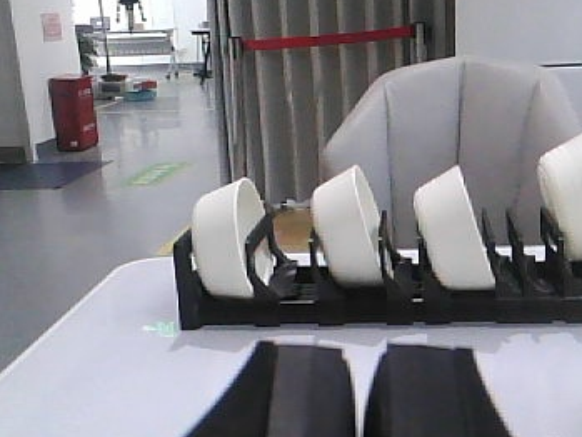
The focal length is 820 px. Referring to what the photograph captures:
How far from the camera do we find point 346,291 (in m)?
0.731

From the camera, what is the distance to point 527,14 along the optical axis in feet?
10.457

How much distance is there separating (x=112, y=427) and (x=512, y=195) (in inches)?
42.49

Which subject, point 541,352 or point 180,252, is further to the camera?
point 180,252

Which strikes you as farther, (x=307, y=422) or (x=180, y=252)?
(x=180, y=252)

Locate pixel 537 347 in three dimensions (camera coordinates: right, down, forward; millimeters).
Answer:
(199, 104, 645)

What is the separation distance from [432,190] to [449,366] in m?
0.601

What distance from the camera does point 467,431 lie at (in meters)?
0.101

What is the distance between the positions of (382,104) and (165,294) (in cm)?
85.1

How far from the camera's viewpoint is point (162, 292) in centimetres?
84.1

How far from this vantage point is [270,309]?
72.6cm

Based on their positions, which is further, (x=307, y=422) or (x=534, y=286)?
(x=534, y=286)

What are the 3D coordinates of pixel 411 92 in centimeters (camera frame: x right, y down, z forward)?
(23.4, -24.6, 158.1)

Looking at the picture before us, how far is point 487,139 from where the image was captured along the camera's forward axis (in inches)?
60.34

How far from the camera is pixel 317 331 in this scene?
0.711 metres

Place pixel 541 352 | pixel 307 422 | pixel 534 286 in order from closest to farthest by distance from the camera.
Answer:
1. pixel 307 422
2. pixel 541 352
3. pixel 534 286

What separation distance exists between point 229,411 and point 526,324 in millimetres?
624

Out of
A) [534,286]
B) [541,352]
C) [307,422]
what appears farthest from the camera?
[534,286]

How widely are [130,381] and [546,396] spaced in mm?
315

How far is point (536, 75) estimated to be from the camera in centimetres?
150.1

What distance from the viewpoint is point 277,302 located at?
0.726 m

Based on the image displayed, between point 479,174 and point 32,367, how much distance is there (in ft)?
3.431

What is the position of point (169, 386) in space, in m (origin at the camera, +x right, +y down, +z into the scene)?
(-0.092, 0.128, 0.634)
